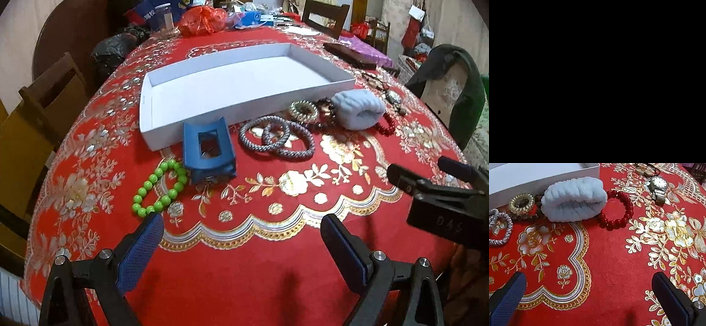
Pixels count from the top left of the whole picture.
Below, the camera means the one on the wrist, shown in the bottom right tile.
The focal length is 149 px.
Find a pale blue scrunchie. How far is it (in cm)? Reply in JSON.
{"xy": [574, 200], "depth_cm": 16.9}
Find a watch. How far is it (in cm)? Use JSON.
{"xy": [657, 187], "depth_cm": 23.3}
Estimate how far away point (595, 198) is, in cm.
17.1
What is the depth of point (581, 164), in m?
0.302
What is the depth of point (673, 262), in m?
0.155
